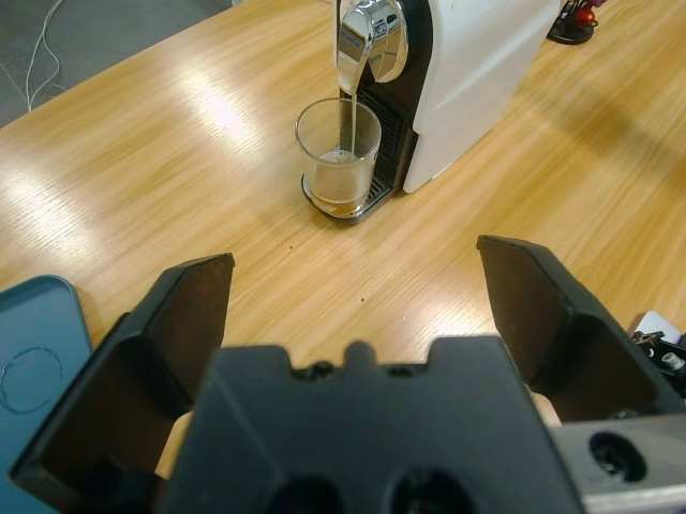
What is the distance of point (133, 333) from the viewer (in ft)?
0.236

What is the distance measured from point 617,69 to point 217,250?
2.098 ft

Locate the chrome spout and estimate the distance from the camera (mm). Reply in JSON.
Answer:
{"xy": [364, 36], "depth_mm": 208}

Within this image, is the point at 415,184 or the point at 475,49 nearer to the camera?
the point at 475,49

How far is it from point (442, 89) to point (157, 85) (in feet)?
1.264

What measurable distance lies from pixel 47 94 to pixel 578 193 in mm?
1996

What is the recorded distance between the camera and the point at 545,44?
48.4cm

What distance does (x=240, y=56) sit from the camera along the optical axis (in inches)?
17.35

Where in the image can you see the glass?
[340,150]

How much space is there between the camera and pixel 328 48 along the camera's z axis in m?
0.455

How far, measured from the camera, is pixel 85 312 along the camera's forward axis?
31.0cm

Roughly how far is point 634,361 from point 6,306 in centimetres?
46.1

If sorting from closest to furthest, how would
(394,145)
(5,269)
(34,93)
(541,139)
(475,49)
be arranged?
(475,49), (394,145), (5,269), (541,139), (34,93)

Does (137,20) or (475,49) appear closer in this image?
(475,49)

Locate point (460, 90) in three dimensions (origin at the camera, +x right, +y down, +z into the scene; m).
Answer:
(0.091, -0.155, 0.263)

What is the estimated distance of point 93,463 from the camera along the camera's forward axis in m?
0.060

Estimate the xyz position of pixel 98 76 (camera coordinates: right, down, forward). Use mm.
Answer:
(-338, -270, 416)

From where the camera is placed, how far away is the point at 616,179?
39.8 centimetres

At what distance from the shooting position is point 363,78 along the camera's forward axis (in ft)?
0.793
